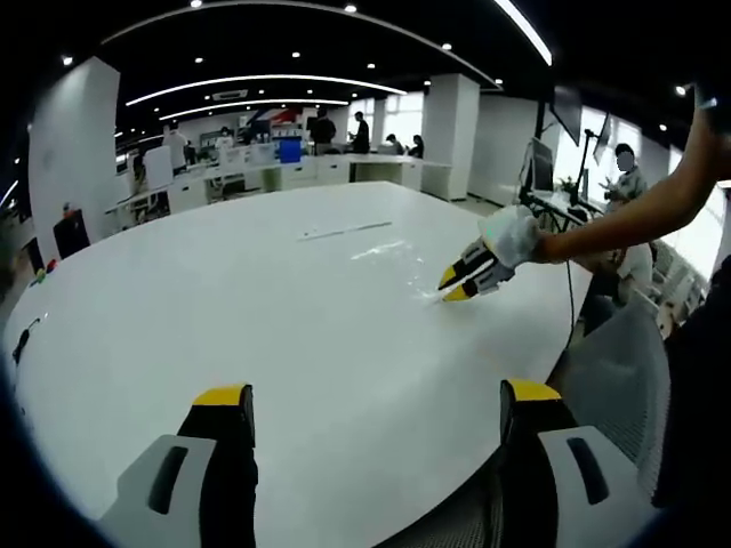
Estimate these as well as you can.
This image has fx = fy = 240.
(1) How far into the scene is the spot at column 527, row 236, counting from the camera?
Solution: Its depth is about 24.6 centimeters.
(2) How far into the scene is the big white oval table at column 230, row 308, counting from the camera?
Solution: Its depth is about 35.6 centimeters.
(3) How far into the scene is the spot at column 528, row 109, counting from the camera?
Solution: Its depth is about 322.6 centimeters.
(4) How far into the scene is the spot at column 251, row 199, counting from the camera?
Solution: Its depth is about 96.4 centimeters.
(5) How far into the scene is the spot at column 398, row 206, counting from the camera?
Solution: Its depth is about 92.1 centimeters.
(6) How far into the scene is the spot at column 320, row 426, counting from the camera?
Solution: Its depth is about 21.4 centimeters.
